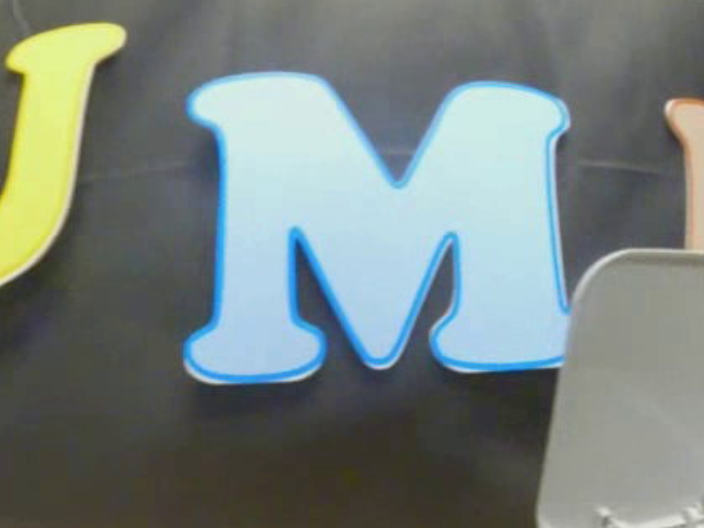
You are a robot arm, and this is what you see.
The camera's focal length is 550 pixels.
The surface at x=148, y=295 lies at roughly 47.8cm from the camera.
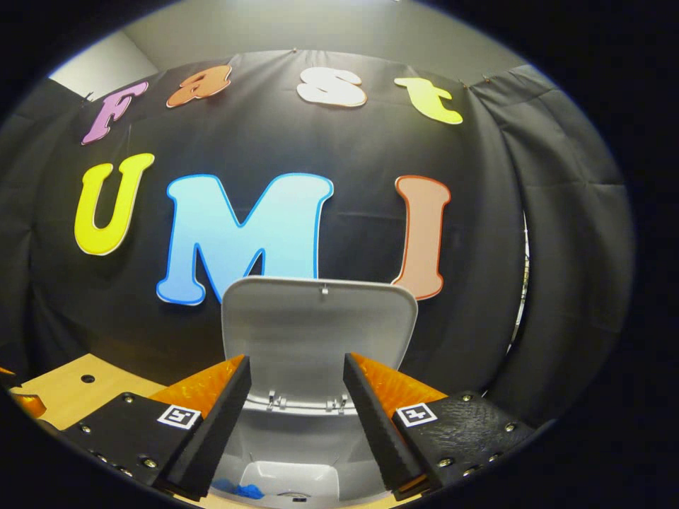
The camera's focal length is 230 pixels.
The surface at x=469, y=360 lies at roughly 48.7cm from the camera.
